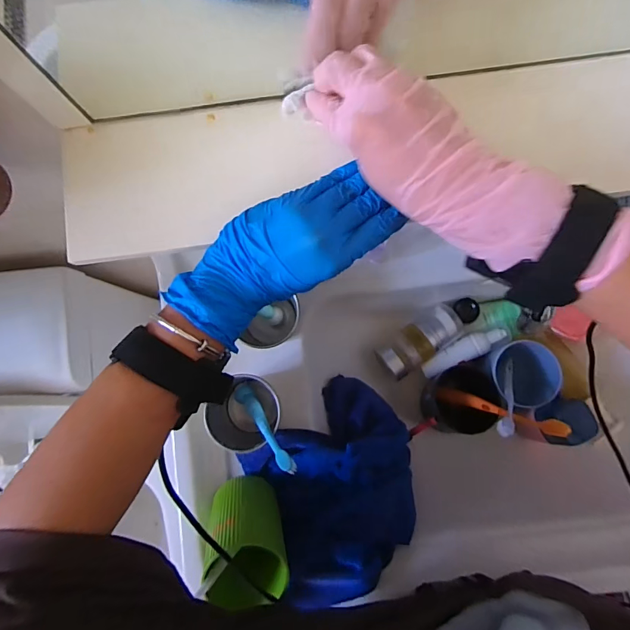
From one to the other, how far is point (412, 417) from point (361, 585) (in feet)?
0.759

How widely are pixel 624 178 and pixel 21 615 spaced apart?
0.453 meters

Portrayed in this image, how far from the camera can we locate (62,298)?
541 millimetres

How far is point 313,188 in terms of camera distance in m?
0.272

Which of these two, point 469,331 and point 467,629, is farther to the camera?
point 469,331

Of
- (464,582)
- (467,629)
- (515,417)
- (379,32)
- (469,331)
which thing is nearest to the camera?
(379,32)

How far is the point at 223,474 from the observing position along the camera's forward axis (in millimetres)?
487

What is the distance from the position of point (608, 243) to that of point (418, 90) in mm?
127

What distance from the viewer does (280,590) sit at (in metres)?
0.381

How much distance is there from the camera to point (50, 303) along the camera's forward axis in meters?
0.534

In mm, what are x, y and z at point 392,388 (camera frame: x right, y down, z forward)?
(112, 106, 600)

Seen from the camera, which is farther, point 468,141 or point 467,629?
point 467,629

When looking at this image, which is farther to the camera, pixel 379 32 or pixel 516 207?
pixel 379 32

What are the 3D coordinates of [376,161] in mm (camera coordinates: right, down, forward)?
(35, -87, 236)

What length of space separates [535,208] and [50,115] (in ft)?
1.027

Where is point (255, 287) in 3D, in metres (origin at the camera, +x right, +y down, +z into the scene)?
(-0.039, -0.018, 0.271)

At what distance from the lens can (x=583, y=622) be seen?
0.245 m

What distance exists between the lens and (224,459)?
0.491 meters

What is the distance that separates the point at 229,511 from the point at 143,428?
0.236 m

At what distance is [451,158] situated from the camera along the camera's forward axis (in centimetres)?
22.7

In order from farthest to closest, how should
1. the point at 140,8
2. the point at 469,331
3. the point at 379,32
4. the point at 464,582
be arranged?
the point at 469,331 > the point at 464,582 > the point at 140,8 > the point at 379,32

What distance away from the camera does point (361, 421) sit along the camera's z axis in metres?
0.523

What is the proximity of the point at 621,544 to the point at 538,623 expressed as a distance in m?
0.296
